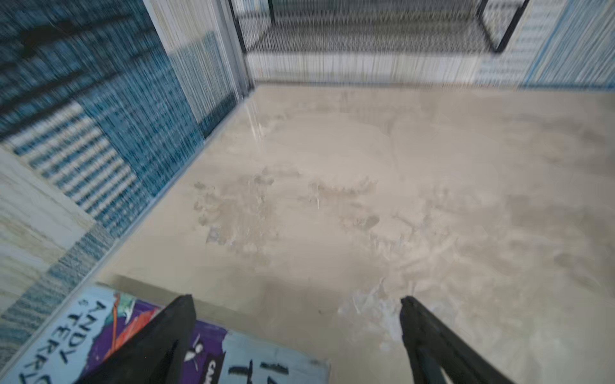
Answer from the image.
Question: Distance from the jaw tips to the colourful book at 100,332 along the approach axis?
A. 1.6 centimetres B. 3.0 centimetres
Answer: B

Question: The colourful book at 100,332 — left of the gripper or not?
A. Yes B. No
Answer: A

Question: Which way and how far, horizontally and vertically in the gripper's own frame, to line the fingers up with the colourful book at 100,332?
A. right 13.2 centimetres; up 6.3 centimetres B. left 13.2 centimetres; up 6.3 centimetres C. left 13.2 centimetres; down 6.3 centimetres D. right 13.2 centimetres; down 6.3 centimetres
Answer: C

